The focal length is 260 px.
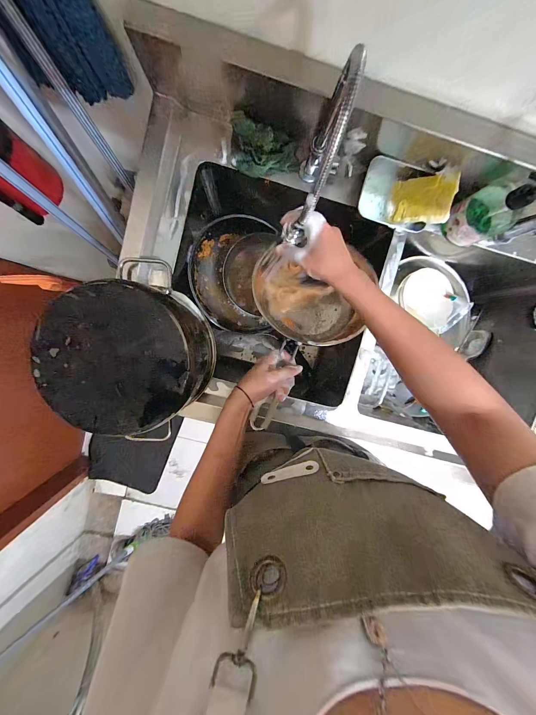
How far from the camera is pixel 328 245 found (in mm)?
364

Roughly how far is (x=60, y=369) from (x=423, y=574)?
0.46m

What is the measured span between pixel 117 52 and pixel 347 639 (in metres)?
0.76

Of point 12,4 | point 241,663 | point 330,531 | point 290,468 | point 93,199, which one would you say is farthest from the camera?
point 93,199

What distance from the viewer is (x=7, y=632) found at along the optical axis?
1.01 m

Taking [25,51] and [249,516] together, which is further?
[25,51]

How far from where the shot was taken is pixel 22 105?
1.287 feet

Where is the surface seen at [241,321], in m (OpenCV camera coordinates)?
(-0.072, -0.096, 0.687)

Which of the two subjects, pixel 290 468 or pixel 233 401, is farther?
pixel 233 401

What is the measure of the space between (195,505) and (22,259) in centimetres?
85.0

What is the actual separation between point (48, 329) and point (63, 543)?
1.43 metres

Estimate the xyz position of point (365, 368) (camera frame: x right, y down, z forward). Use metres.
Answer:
(0.203, 0.023, 0.532)

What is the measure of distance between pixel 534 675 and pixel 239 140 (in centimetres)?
66.9

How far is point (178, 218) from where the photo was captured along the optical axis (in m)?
0.49

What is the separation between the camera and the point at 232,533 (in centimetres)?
22.4

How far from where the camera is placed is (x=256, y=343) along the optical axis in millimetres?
811

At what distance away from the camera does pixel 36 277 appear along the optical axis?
495 millimetres

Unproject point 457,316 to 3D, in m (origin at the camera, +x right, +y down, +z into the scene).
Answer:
(0.475, -0.102, 0.643)

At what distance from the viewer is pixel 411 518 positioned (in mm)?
214

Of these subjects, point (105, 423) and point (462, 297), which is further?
point (462, 297)

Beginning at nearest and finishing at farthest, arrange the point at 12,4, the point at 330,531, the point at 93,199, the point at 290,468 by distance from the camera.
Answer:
the point at 330,531 → the point at 290,468 → the point at 12,4 → the point at 93,199

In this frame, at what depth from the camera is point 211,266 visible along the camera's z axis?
0.67 metres
